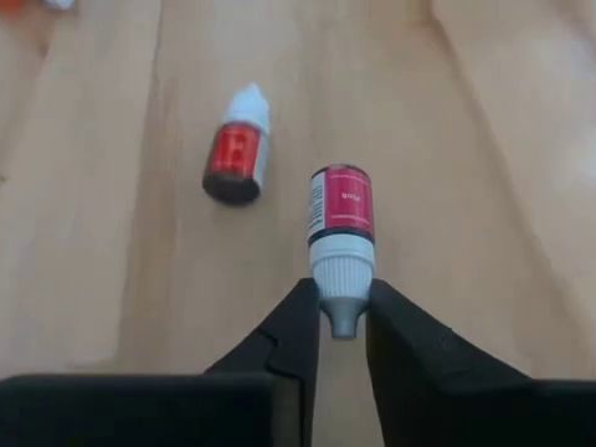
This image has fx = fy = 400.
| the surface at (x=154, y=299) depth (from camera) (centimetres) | 12 |
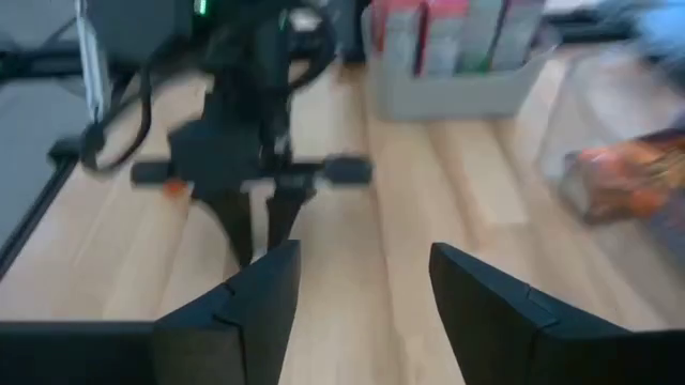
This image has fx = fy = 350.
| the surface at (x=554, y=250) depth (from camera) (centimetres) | 29 |
